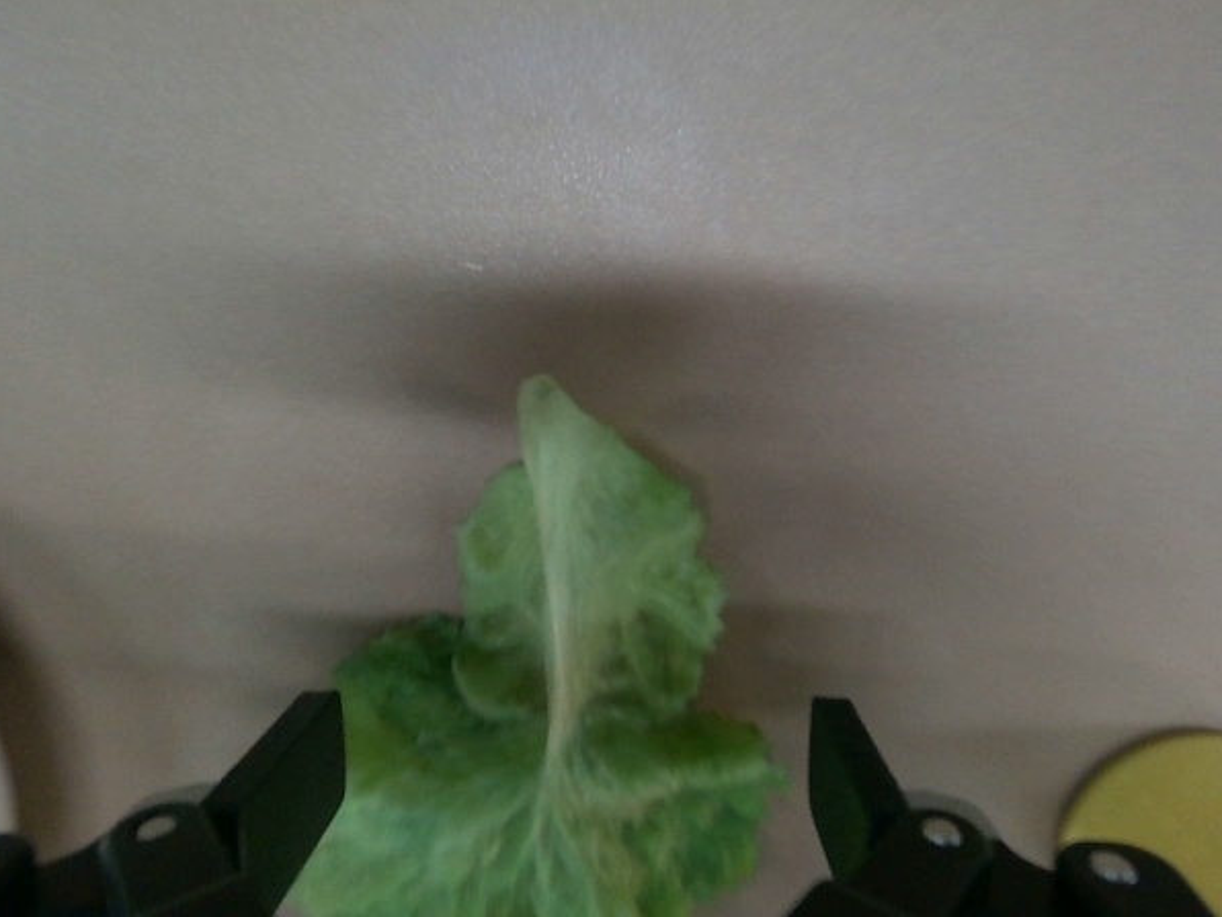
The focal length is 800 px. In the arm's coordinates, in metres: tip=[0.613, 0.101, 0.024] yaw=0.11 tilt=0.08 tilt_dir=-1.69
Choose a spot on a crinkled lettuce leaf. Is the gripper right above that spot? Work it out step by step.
Crinkled lettuce leaf: pixel (558, 710)
Where the gripper would land: (587, 692)
Error right in the picture ≈ -0.007 m
Error up in the picture ≈ -0.005 m
Picture right, in the arm's axes = (cos(yaw), sin(yaw)) = (cos(0.11), sin(0.11)) = (0.994, 0.110)
Picture up, in the arm's axes = (-sin(yaw), cos(yaw)) = (-0.110, 0.994)
Move = error right · picture right + error up · picture up = -0.007 · (0.994, 0.110) + (-0.005) · (-0.110, 0.994) = (-0.006, -0.006) m
New position = tip + move = (0.613, 0.101) + (-0.006, -0.006) = (0.607, 0.095) m
Distance to move = √((-0.006)² + (-0.006)²) = 0.008 m
Lined up (within 0.02 m)? 0.008 < 0.02, so yes
